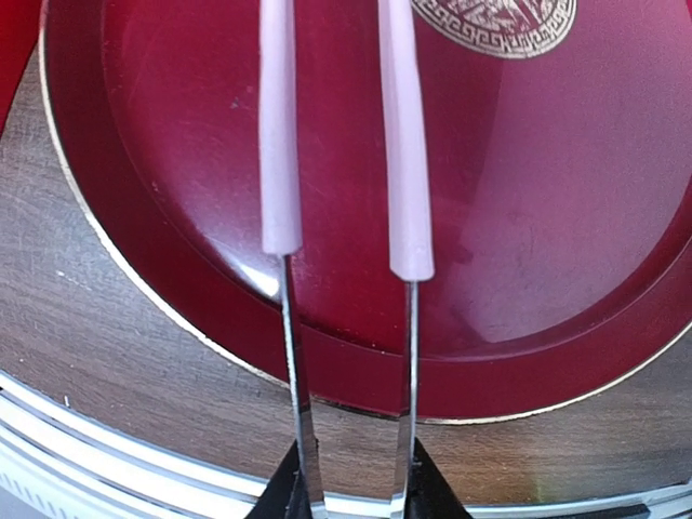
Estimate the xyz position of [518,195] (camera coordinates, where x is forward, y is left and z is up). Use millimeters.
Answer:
(111, -55, 20)

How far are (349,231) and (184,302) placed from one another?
0.054m

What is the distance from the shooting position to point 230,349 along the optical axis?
0.096 meters

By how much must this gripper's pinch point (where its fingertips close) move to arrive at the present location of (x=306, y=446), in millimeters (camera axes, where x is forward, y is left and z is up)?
(-7, 13, 6)

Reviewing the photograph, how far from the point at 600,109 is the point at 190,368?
181mm

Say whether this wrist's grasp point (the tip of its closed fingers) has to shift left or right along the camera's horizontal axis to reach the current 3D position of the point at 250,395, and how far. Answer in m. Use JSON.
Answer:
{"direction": "left", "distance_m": 0.040}

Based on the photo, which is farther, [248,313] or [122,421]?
[122,421]

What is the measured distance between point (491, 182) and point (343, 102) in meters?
0.053

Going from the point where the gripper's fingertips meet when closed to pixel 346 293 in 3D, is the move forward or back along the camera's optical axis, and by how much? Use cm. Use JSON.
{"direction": "forward", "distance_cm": 2.6}

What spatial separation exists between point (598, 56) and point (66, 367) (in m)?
0.256

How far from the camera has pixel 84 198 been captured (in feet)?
0.282

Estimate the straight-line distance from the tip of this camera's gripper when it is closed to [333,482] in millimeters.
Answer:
68

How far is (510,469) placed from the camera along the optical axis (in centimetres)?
14.3

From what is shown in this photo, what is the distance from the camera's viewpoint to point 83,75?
0.089m

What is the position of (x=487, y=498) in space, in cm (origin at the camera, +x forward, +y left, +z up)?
(14.8, -6.8, -12.1)

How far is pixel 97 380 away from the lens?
13.0 centimetres

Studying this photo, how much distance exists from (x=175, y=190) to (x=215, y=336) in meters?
0.050

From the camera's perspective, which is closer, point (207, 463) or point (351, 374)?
point (351, 374)

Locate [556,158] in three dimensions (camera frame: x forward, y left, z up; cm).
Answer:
(10.9, -7.0, 3.3)

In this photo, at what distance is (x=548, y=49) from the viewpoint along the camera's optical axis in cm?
10.0

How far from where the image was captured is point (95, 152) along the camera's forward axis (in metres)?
0.093

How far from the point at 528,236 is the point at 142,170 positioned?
0.132 metres

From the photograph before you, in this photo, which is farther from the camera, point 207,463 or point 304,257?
point 207,463

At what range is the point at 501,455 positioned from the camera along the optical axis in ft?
0.461

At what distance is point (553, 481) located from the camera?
0.147 m
